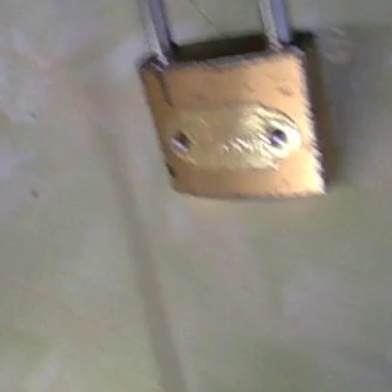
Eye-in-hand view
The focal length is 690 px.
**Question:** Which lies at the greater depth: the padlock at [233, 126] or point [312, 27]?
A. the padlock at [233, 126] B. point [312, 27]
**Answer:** B

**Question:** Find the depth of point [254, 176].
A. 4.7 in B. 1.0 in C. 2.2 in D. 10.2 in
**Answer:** A

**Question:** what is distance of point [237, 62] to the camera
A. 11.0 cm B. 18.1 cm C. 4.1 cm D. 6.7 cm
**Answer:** A

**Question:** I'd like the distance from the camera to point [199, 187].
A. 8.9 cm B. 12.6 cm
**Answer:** B

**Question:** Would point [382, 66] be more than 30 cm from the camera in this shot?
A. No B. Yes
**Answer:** A

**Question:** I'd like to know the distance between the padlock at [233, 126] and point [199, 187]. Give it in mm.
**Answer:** 15 mm

